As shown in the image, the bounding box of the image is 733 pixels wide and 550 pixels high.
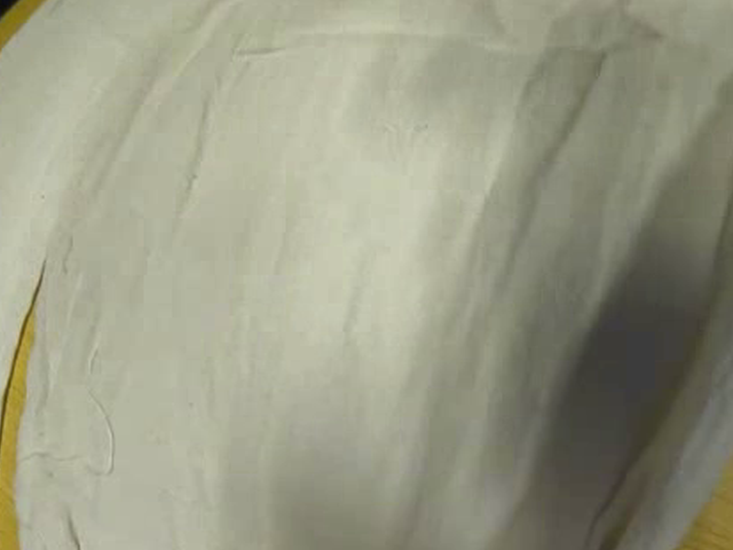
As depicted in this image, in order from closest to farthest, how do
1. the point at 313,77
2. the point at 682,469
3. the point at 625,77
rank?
the point at 682,469, the point at 625,77, the point at 313,77

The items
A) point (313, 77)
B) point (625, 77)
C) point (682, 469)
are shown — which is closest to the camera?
point (682, 469)

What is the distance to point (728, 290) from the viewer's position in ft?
0.342

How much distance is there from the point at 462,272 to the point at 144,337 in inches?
3.83

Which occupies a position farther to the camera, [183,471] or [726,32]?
[183,471]

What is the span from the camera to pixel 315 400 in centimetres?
14.2

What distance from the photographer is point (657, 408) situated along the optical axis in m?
0.107

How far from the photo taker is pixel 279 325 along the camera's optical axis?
15.0cm

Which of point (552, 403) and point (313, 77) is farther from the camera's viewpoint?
point (313, 77)

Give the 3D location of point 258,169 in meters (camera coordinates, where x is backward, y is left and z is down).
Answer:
(-0.163, 0.033, -0.035)

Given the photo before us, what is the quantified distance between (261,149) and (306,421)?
3.45 inches

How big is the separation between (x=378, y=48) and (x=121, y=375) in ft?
0.427

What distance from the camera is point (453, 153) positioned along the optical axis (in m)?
0.141

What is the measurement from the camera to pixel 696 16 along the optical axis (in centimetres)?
12.5

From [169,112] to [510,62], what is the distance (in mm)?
108

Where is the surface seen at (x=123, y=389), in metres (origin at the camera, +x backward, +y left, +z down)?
(-0.165, 0.078, 0.033)

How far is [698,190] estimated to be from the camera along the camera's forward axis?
0.378 feet

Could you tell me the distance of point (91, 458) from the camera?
6.66 inches

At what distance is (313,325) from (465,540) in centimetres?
7.2

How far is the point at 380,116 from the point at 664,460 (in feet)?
0.402

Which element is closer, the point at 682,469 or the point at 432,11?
the point at 682,469

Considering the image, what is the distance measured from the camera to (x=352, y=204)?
149 mm

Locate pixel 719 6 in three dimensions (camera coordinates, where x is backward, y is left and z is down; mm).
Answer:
(-123, -85, -94)
